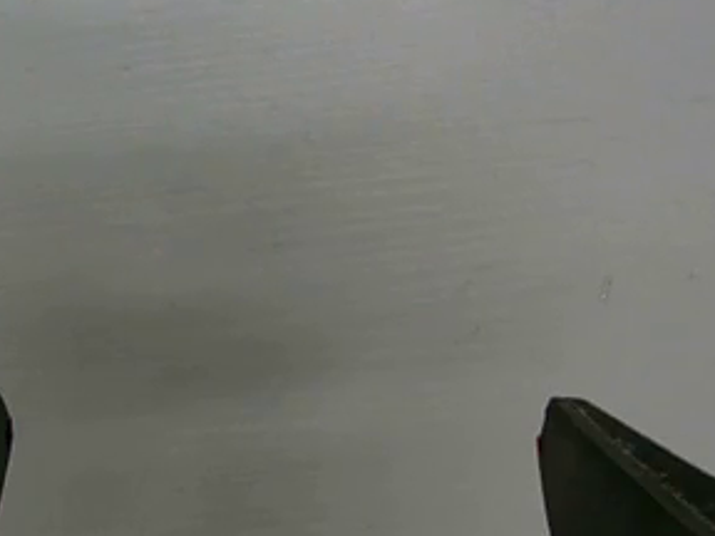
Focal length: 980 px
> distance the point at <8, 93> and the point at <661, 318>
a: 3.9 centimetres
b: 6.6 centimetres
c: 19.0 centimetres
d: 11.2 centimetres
c: 19.0 centimetres
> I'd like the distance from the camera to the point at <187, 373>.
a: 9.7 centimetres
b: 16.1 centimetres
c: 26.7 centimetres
c: 26.7 centimetres
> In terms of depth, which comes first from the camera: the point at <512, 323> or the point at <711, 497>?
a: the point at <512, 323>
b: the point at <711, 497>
b: the point at <711, 497>
